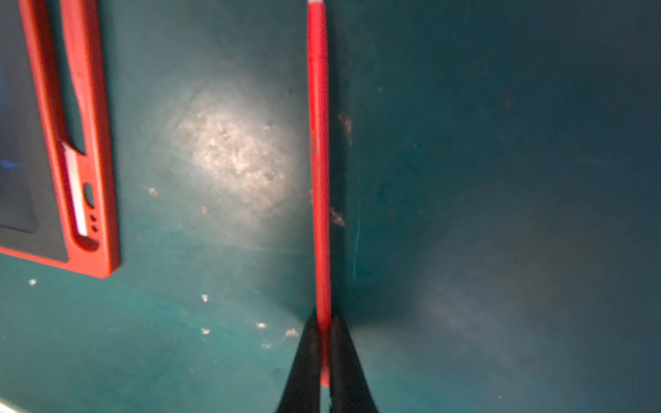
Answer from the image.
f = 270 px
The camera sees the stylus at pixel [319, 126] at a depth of 6.5 centimeters.
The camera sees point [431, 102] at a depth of 6.6 centimeters.
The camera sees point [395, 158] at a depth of 7.2 centimeters.
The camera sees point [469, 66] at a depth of 6.2 centimeters.
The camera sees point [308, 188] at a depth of 7.7 centimeters.
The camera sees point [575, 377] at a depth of 10.1 centimeters.
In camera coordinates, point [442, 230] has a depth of 8.0 centimeters.
